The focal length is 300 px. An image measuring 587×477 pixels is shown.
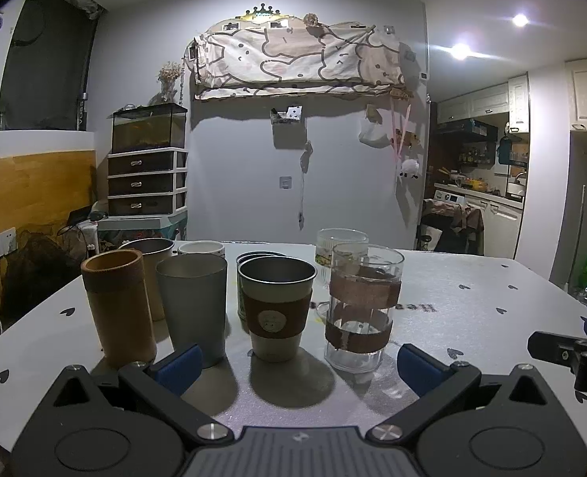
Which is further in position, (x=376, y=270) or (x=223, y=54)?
(x=223, y=54)

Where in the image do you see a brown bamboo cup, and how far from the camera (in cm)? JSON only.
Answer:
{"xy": [116, 307], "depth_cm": 25.6}

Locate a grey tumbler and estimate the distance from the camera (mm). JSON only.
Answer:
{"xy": [192, 305], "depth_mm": 270}

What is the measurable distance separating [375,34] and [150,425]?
1.578 meters

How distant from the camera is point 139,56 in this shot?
3.878 ft

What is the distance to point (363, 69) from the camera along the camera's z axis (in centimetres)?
119.5

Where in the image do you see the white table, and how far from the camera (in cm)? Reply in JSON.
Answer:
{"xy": [478, 288], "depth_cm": 55.4}

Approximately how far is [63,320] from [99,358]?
0.480 ft

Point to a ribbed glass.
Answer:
(339, 238)

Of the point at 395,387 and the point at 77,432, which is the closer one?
the point at 77,432

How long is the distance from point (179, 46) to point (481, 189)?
116.67 inches

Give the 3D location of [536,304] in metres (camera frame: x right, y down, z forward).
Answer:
(0.536, 0.124, 0.474)

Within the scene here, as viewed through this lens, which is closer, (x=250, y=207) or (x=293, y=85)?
(x=293, y=85)

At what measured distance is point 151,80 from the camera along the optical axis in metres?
1.220

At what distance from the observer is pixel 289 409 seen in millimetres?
244

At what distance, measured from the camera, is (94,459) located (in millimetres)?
38

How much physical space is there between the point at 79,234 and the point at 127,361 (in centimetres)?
105.0

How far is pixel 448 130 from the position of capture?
2.973 m

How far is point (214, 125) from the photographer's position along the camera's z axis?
1297mm

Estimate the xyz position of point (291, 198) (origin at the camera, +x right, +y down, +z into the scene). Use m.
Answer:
(-0.008, -0.187, 1.387)

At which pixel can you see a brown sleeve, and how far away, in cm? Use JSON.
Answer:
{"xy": [276, 307], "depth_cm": 28.8}

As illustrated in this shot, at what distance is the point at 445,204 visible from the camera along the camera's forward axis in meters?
1.446
